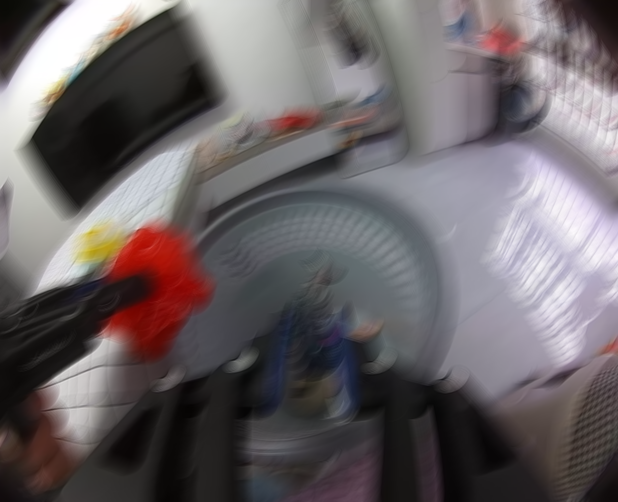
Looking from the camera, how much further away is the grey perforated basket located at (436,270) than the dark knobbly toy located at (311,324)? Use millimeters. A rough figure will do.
33
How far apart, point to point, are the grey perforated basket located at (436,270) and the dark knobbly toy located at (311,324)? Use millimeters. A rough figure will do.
96
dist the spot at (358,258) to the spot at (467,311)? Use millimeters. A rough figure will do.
742
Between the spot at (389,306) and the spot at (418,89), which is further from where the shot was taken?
spot at (418,89)
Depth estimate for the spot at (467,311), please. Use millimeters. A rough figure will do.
756
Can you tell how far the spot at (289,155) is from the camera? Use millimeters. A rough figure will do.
1291
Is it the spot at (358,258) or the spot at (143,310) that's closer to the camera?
spot at (143,310)
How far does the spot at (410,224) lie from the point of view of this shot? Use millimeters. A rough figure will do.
184
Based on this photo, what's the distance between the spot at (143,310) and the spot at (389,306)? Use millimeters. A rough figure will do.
243
